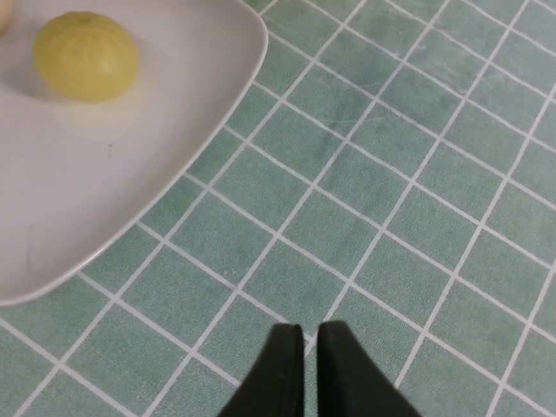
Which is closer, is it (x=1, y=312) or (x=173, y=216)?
(x=1, y=312)

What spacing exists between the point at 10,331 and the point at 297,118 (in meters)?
0.203

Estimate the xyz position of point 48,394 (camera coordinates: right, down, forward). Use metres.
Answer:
(-0.110, 0.090, 0.281)

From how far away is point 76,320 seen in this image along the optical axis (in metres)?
0.298

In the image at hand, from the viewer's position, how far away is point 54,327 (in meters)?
0.295

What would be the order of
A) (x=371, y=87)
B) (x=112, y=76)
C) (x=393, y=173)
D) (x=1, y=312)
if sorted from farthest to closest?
(x=371, y=87)
(x=393, y=173)
(x=112, y=76)
(x=1, y=312)

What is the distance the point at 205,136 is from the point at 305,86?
0.087 meters

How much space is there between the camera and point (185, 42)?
1.225 feet

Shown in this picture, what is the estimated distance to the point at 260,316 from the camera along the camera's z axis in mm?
310

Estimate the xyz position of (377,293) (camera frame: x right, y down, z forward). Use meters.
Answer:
(0.056, 0.047, 0.324)

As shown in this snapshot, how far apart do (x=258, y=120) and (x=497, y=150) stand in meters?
0.155

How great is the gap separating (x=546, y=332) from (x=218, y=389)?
0.184m

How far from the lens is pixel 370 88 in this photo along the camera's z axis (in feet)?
1.272

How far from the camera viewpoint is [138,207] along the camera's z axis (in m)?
0.310

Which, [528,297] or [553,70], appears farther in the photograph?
[553,70]

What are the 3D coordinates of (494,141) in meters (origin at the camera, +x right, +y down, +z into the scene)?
(0.141, -0.044, 0.380)

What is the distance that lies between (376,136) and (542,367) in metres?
0.165

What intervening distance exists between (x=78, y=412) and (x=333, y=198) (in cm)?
17.9

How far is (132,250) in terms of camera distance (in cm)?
31.8

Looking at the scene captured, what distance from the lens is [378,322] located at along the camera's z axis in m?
0.316

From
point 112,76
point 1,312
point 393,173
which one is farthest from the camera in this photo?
point 393,173

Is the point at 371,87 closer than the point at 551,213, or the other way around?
the point at 551,213

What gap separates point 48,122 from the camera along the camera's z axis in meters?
0.337
